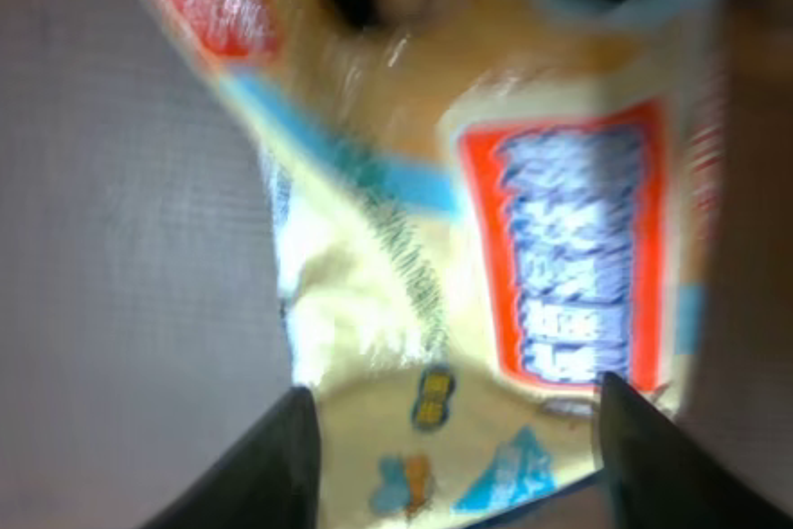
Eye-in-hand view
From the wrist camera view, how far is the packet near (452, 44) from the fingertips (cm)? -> 8.6 cm, roughly.
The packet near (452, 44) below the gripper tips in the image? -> No.
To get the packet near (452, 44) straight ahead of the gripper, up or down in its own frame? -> Move up.
